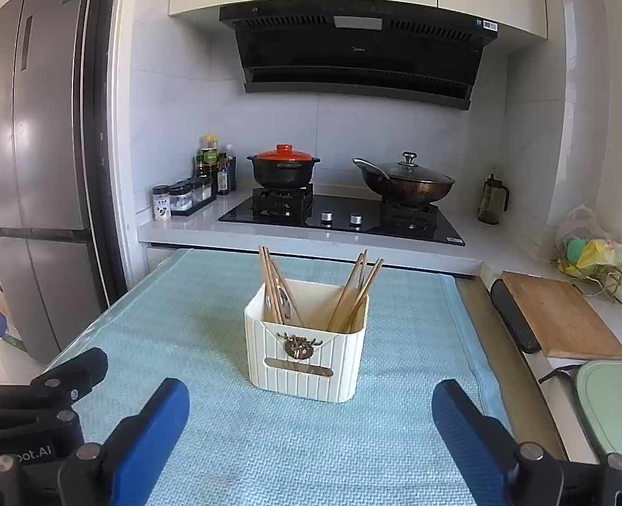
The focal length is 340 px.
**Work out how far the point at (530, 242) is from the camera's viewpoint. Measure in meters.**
0.922 m

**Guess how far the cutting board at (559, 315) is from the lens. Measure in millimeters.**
526 mm

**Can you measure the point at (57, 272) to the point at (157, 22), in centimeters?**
96.4 cm

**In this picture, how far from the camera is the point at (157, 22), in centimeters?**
83.2 cm

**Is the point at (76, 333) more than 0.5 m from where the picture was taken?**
yes

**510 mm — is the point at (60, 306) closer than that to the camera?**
no

